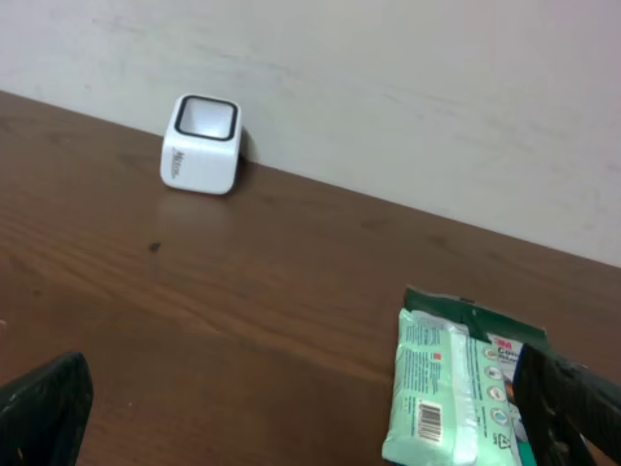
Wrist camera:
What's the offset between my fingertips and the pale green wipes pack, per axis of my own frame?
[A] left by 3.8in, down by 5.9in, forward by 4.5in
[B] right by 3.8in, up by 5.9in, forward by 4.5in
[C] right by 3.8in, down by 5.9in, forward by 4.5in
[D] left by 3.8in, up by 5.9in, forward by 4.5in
[C] right by 3.8in, down by 5.9in, forward by 4.5in
